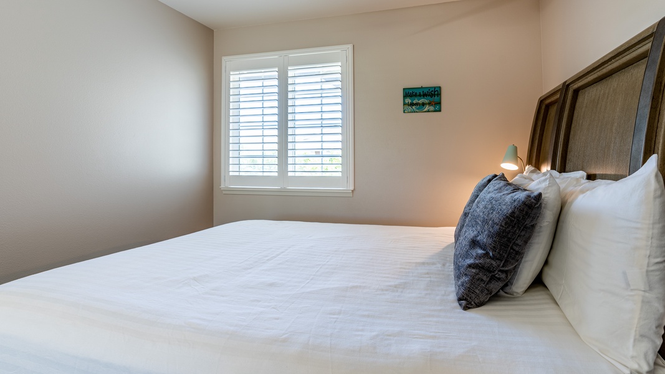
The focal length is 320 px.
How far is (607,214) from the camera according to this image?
0.78m

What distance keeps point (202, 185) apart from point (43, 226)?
1.39m

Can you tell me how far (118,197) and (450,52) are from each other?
2.92 meters

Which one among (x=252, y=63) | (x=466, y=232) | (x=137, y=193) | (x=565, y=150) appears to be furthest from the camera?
(x=252, y=63)

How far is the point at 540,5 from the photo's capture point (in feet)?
8.31

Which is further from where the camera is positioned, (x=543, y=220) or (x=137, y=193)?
(x=137, y=193)

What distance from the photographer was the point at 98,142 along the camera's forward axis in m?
2.26

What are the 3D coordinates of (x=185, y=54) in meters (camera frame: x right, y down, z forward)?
(-1.40, -1.26, 3.01)

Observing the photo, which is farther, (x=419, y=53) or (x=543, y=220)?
(x=419, y=53)

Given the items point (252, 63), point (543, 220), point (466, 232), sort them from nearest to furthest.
point (543, 220) < point (466, 232) < point (252, 63)

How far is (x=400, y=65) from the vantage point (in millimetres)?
2807

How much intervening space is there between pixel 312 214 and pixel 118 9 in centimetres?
226

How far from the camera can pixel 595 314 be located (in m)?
0.75

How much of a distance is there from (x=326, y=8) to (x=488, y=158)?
1.92 meters

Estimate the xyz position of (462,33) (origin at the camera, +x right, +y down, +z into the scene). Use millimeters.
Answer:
(1096, -1287, 2666)

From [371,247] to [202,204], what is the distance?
219 cm

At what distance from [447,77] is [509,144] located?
0.76 metres

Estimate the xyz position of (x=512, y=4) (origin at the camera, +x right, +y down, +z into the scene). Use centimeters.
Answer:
(146, -148, 257)

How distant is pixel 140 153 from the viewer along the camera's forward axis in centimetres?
259

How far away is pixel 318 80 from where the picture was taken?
9.87 feet

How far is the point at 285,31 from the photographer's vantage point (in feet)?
10.2

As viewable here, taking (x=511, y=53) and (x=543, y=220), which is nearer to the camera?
(x=543, y=220)

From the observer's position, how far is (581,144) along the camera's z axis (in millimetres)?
1638
